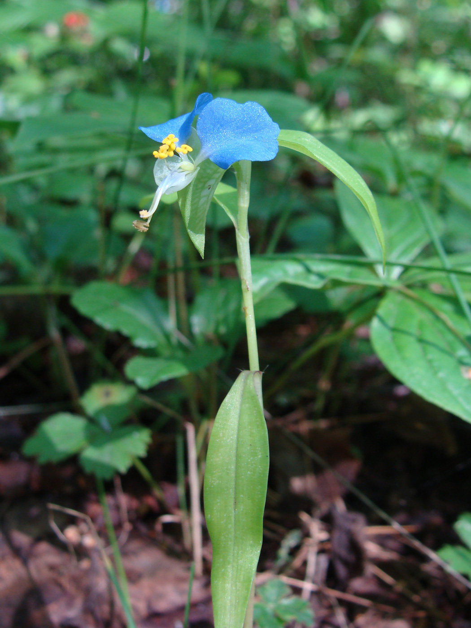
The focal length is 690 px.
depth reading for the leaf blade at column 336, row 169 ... 13 centimeters.
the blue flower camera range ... 13 centimeters.
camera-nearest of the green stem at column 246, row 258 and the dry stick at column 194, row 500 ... The green stem.
